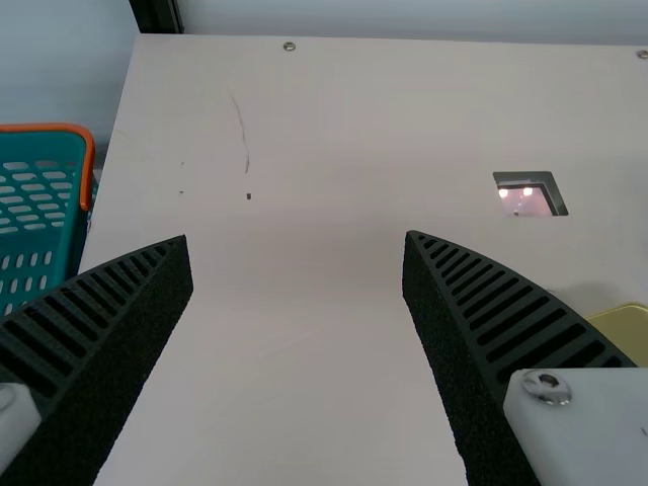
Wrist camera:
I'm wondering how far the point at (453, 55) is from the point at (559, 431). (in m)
They're about 0.467 m apart.
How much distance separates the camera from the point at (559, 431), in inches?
Estimated at 2.4 in.
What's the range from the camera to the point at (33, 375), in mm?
Estimated at 75 mm.
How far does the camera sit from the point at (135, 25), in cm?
I'd say 45.9 cm.
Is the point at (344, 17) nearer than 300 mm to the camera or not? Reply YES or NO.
NO
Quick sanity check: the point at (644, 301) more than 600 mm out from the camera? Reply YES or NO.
NO
